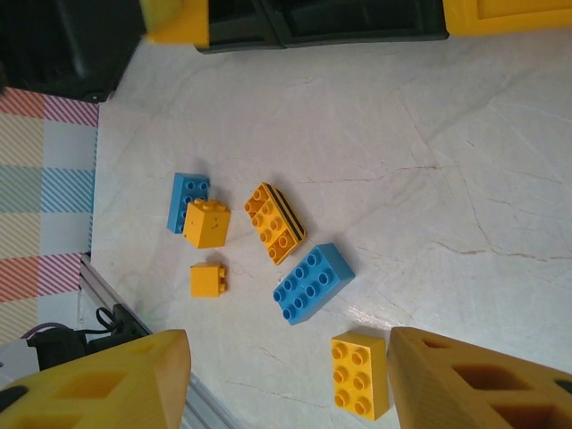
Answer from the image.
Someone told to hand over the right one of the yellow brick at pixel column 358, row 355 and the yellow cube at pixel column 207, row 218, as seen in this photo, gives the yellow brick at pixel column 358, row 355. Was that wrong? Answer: no
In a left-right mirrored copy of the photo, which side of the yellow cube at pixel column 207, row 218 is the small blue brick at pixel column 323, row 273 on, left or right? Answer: left
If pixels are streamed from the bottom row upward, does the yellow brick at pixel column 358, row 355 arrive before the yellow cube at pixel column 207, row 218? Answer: yes
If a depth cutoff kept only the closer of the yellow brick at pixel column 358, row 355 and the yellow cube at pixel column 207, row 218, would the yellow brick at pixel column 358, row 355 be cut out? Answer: no
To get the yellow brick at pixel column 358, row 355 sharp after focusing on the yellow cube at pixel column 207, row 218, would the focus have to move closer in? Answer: yes
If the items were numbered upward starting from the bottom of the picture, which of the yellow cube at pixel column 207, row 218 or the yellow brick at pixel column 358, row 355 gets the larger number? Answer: the yellow cube
